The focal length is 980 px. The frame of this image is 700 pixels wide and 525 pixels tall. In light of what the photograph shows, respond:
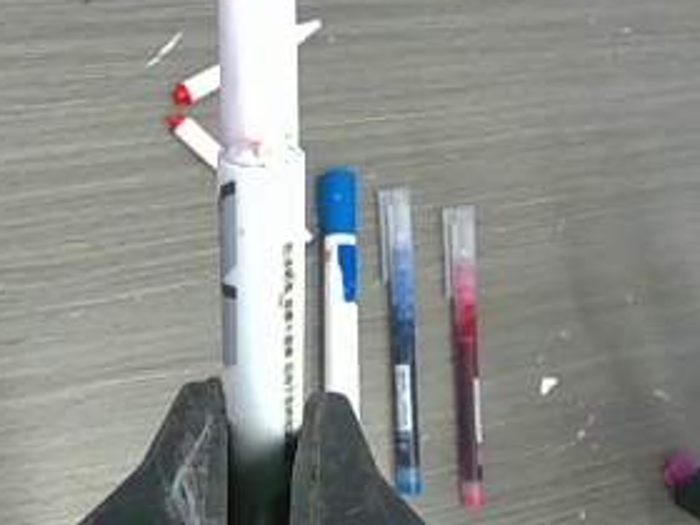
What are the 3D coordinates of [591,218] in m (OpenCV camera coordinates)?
(0.122, -0.022, 0.511)

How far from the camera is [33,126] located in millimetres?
419

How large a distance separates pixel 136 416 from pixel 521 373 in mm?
185

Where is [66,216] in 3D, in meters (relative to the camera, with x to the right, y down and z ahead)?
(-0.123, -0.020, 0.415)

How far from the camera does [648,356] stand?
19.84 inches

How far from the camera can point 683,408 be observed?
50.4cm

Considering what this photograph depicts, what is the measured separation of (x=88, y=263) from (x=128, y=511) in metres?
0.334

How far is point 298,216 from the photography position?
11.1 cm

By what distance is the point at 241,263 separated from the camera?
0.111m

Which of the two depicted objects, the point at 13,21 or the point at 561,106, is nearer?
the point at 13,21

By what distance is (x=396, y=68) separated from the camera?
491mm

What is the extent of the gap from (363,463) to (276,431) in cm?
1.6

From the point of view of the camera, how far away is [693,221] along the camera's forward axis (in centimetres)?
53.4

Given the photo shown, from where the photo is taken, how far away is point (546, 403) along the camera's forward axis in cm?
47.7

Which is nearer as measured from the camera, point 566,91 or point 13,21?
point 13,21

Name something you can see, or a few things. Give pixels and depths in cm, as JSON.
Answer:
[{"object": "white pen", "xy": [261, 111], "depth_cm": 10.3}]

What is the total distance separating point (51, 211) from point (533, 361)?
237 millimetres

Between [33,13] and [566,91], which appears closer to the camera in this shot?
[33,13]
